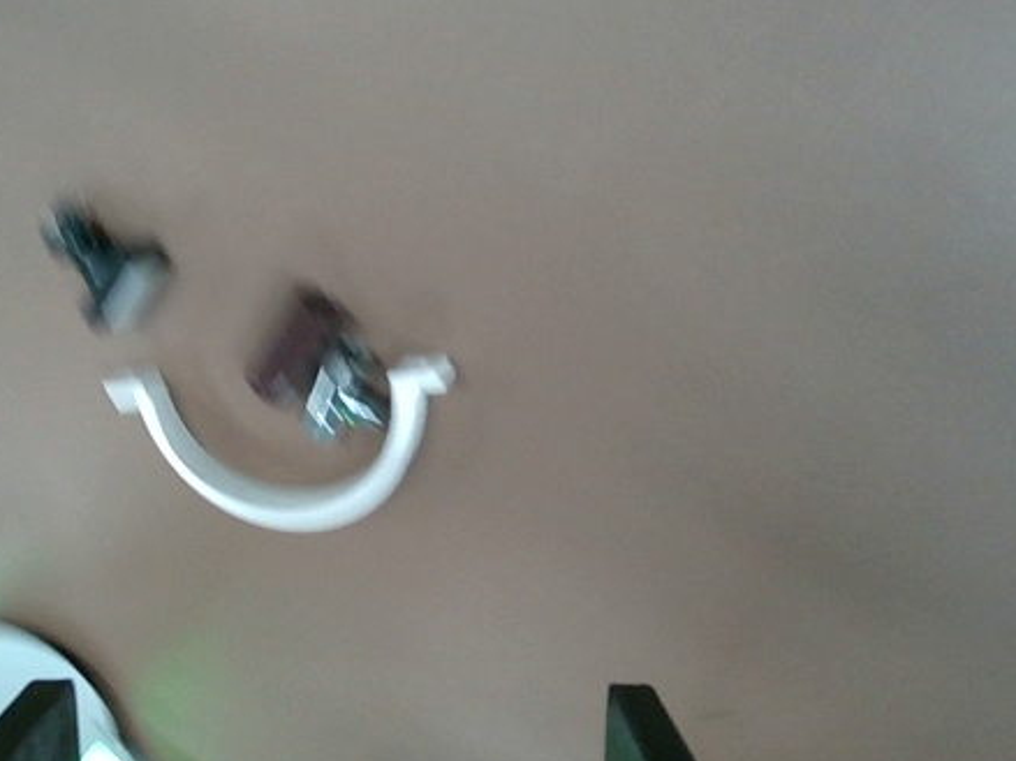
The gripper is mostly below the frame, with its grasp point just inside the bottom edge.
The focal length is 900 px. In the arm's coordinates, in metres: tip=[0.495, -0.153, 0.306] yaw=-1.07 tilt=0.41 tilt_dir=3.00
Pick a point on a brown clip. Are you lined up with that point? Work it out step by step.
Brown clip: pixel (304, 345)
Going straight down, the gripper lands at: (533, 272)
Gap right in the image ≈ -0.114 m
Gap up in the image ≈ -0.040 m
Image right, in the arm's axes = (cos(yaw), sin(yaw)) = (cos(-1.07), sin(-1.07)) = (0.480, -0.877)
Image up, in the arm's axes = (-sin(yaw), cos(yaw)) = (0.877, 0.480)
Move = gap right × image right + gap up × image up = -0.114 × (0.480, -0.877) + (-0.040) × (0.877, 0.480) = (-0.090, 0.081) m
Goal = tip + move = (0.495, -0.153) + (-0.090, 0.081) = (0.405, -0.072) m
Distance to move = √((-0.090)² + 0.081²) = 0.121 m
Lined up (within 0.02 m)? 0.121 ≥ 0.02, so no
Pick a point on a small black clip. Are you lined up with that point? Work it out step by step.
Small black clip: pixel (107, 267)
Going straight down, the gripper lands at: (533, 272)
Gap right in the image ≈ -0.222 m
Gap up in the image ≈ -0.003 m
Image right, in the arm's axes = (cos(yaw), sin(yaw)) = (cos(-1.07), sin(-1.07)) = (0.480, -0.877)
Image up, in the arm's axes = (-sin(yaw), cos(yaw)) = (0.877, 0.480)
Move = gap right × image right + gap up × image up = -0.222 × (0.480, -0.877) + (-0.003) × (0.877, 0.480) = (-0.109, 0.193) m
Goal = tip + move = (0.495, -0.153) + (-0.109, 0.193) = (0.386, 0.040) m
Distance to move = √((-0.109)² + 0.193²) = 0.222 m
Lined up (within 0.02 m)? 0.222 ≥ 0.02, so no
